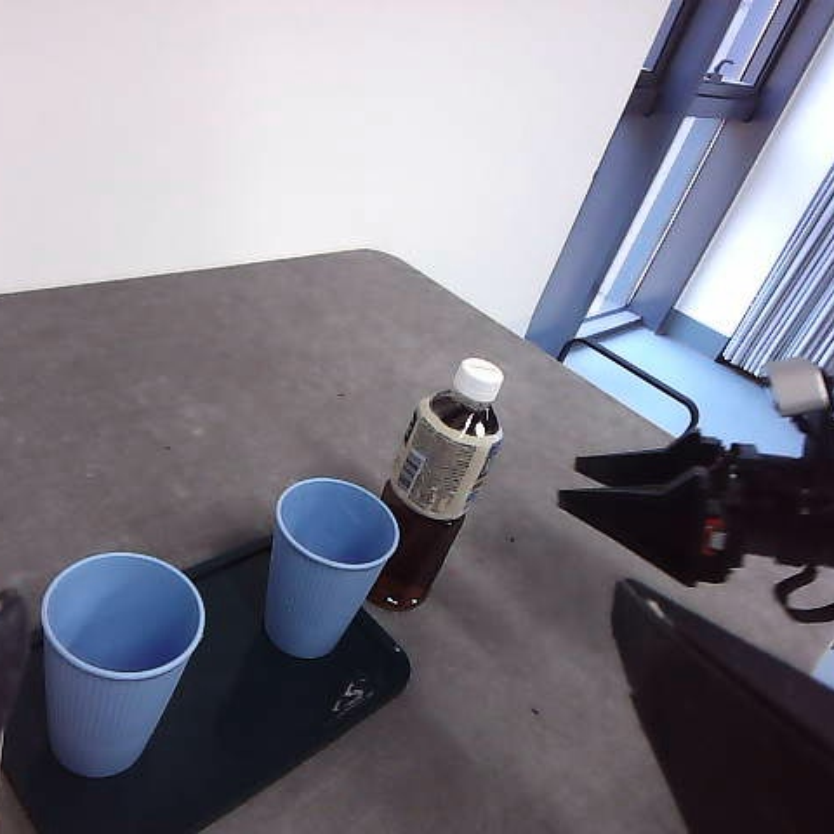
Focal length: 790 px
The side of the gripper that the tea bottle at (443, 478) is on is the right.
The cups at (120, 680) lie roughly 11.9 inches from the fingertips.
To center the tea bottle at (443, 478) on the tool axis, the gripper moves 3.3 inches to the right and 6.4 inches down.
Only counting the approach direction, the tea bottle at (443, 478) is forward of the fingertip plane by 15.6 inches.
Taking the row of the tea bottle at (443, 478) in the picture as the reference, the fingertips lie below it.
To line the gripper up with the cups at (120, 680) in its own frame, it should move 4.0 inches to the left and 7.4 inches down.
